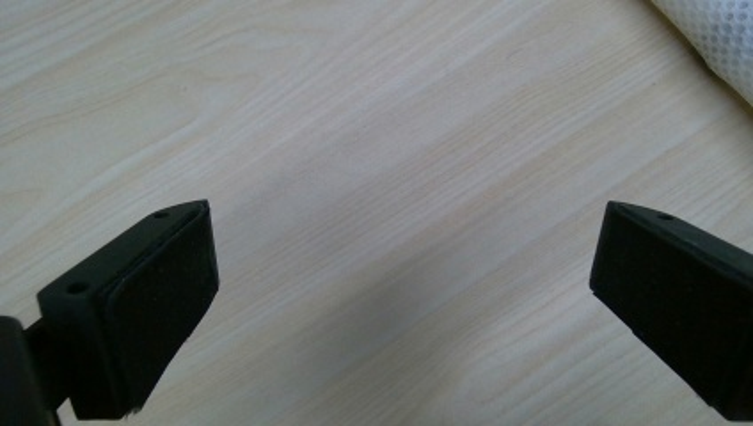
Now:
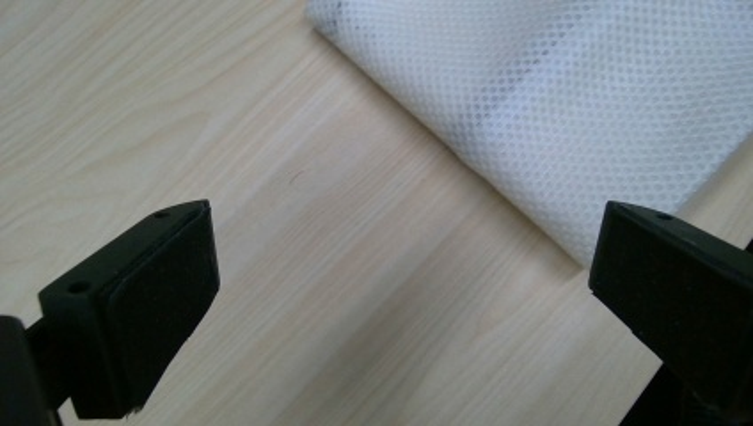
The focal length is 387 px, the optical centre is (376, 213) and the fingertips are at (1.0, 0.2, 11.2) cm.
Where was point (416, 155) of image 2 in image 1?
[650, 55]
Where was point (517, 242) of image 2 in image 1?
out of view
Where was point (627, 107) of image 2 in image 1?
out of view
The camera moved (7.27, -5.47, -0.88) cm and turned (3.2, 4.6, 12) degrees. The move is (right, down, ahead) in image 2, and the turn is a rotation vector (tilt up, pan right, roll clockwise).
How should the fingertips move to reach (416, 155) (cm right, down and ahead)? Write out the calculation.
In image 1: (650, 55)
Lens distortion: small
Corrected for the turn = (650, 55) rotated by (-3.2, -4.6, -12) degrees = (567, 40)
Shift in x = 567 - 416 = 151 px
Pixels from centre = 567 - 376 = 191 px
Depth = (focal length * move right - pixels from centre * move ahead) / shift = (387 * 7.27 - 191 * (-0.88)) / 151 = (2813.49 - (-168.08)) / 151 = 2981.57 / 151 = 19.7 cm
Right of the camera = (x - centre x) * depth / focal length = (416 - 376) * 19.7 / 387 = 2.0 cm
Down from the camera = (y - centre y) * depth / focal length = (155 - 213) * 19.7 / 387 = -3.0 cm
From the fingertips = (right, down, depth) - fingertips = (2.0, -3.0, 19.7) - (1.0, 0.2, 11.2) = (1.0, -3.2, 8.5) cm
Would the fingertips close on that exact spot? no
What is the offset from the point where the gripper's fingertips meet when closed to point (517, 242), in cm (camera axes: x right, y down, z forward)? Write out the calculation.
In image 1: out of view, so can't triangulate
Estimated depth ≈ 18.3 cm
Right of the camera = (x - centre x) * depth / focal length = (517 - 376) * 18.3 / 387 = 6.7 cm
Down from the camera = (y - centre y) * depth / focal length = (242 - 213) * 18.3 / 387 = 1.4 cm
From the fingertips = (right, down, depth) - fingertips = (6.7, 1.4, 18.3) - (1.0, 0.2, 11.2) = (5.7, 1.2, 7.1) cm
Would the fingertips close on that exact spot? no
